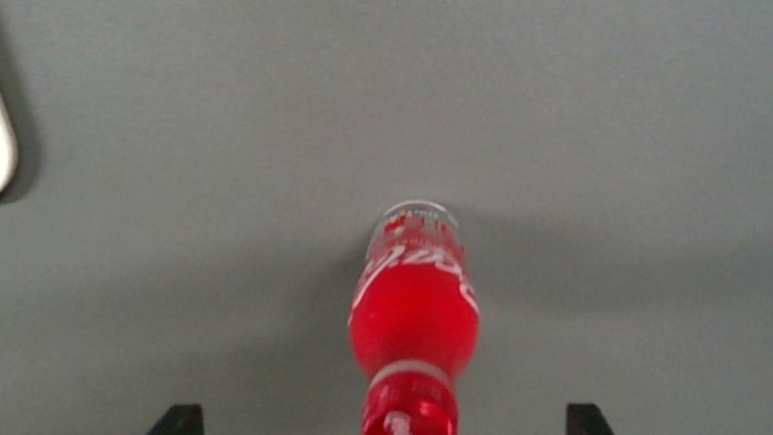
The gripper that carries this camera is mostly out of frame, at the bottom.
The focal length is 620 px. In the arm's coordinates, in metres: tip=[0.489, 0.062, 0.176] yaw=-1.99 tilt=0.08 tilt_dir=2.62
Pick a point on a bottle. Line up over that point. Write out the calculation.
Bottle: at (413, 314)
Spot straight below the gripper: (382, 382)
Gap right in the image ≈ 0.008 m
Gap up in the image ≈ 0.004 m
Image right, in the arm's axes = (cos(yaw), sin(yaw)) = (cos(-1.99), sin(-1.99)) = (-0.407, -0.913)
Image up, in the arm's axes = (-sin(yaw), cos(yaw)) = (0.913, -0.407)
Move = gap right * image right + gap up * image up = 0.008 * (-0.407, -0.913) + 0.004 * (0.913, -0.407) = (0.000, -0.009) m
Target = tip + move = (0.489, 0.062) + (0.000, -0.009) = (0.489, 0.053) m
Distance to move = sqrt(0.000^2 + (-0.009)^2) = 0.009 m
Already lined up (within 0.02 m)? 0.009 < 0.02, so yes
